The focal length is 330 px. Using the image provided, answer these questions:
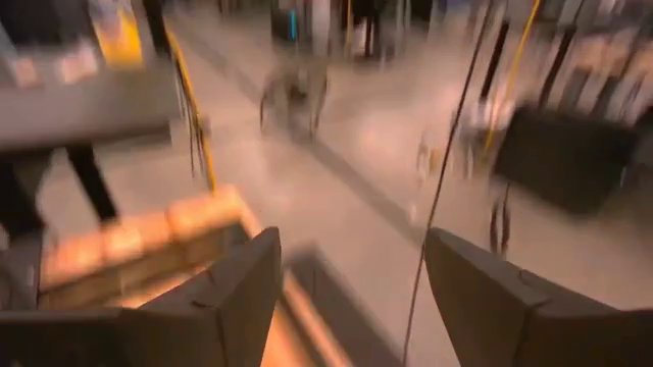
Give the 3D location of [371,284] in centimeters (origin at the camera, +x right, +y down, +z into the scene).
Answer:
(23.8, 48.4, 162.5)

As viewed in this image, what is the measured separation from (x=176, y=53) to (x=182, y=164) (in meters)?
1.41

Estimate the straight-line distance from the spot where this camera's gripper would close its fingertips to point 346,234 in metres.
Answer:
1.80

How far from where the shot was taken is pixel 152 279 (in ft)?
1.74

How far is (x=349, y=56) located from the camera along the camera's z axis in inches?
181.82

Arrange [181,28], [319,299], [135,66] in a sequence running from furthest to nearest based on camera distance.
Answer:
[181,28] → [135,66] → [319,299]

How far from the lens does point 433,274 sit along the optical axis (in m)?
0.10

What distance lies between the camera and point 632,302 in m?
1.54

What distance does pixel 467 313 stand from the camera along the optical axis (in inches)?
3.18

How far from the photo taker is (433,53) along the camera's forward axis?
4.86m

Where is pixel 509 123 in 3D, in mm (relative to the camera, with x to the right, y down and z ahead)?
(1151, -386, 2033)

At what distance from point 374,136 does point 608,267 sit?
1.74 m

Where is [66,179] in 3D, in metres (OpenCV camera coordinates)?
(-1.690, -0.043, 2.162)

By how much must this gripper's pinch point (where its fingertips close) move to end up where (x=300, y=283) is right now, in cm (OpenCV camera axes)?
(-4.6, 13.4, 40.7)

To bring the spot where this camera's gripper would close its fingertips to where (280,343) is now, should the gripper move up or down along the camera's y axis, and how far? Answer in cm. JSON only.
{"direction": "down", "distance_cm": 19.9}

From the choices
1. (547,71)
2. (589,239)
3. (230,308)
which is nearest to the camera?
(230,308)

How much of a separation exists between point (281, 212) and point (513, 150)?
1.51 m

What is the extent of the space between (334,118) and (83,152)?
2545 mm

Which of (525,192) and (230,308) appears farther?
(525,192)

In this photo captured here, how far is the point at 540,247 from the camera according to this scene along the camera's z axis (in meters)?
1.80

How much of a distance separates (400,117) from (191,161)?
1.89 m

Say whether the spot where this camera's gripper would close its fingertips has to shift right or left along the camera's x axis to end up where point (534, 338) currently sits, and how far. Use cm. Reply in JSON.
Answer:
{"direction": "right", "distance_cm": 2.8}

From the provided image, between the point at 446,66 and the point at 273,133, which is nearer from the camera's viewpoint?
the point at 273,133

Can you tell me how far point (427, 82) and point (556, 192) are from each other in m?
2.29

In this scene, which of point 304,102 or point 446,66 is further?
point 446,66

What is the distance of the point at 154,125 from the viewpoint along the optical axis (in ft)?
2.26

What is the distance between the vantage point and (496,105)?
2875 millimetres
